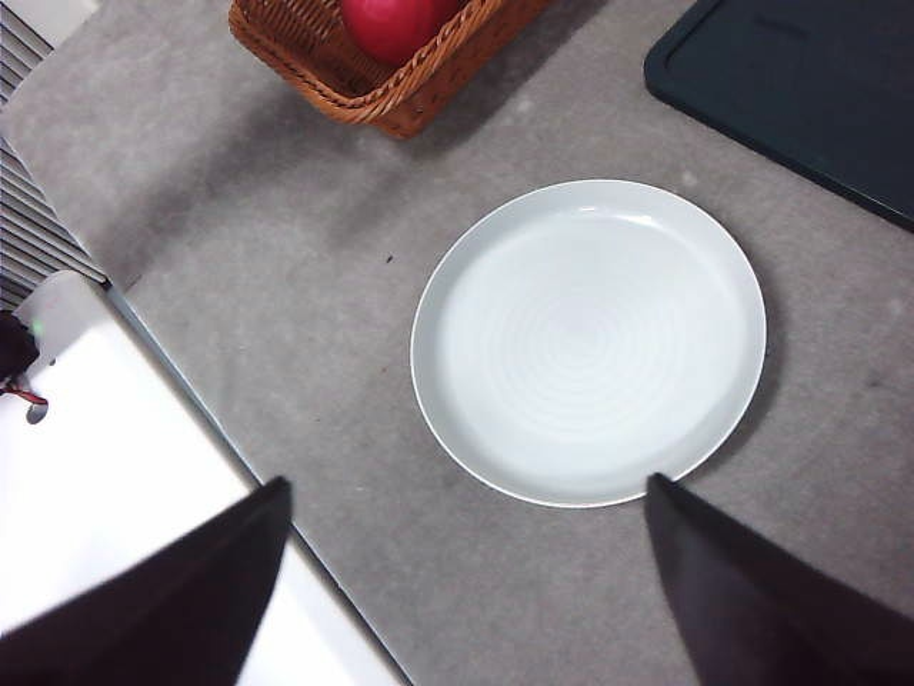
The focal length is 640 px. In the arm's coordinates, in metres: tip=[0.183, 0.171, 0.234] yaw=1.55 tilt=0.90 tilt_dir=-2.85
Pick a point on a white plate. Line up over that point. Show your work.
White plate: pixel (589, 346)
Spot straight below the gripper: (625, 600)
Error right in the picture ≈ -0.005 m
Error up in the picture ≈ 0.127 m
Picture right, in the arm's axes = (cos(yaw), sin(yaw)) = (cos(1.55), sin(1.55)) = (0.021, 1.000)
Picture up, in the arm's axes = (-sin(yaw), cos(yaw)) = (-1.000, 0.021)
Move = error right × picture right + error up × picture up = -0.005 × (0.021, 1.000) + 0.127 × (-1.000, 0.021) = (-0.127, -0.002) m
New position = tip + move = (0.183, 0.171) + (-0.127, -0.002) = (0.056, 0.169) m
Distance to move = √((-0.127)² + (-0.002)²) = 0.127 m
Lined up before the move (within 0.02 m)? 0.127 ≥ 0.02, so no
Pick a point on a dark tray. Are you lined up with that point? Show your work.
Dark tray: pixel (804, 79)
Spot straight below the gripper: (625, 600)
Error right in the picture ≈ 0.128 m
Error up in the picture ≈ 0.271 m
Picture right, in the arm's axes = (cos(yaw), sin(yaw)) = (cos(1.55), sin(1.55)) = (0.021, 1.000)
Picture up, in the arm's axes = (-sin(yaw), cos(yaw)) = (-1.000, 0.021)
Move = error right × picture right + error up × picture up = 0.128 × (0.021, 1.000) + 0.271 × (-1.000, 0.021) = (-0.268, 0.134) m
New position = tip + move = (0.183, 0.171) + (-0.268, 0.134) = (-0.085, 0.305) m
Distance to move = √((-0.268)² + 0.134²) = 0.300 m
Lined up (within 0.02 m)? 0.300 ≥ 0.02, so no
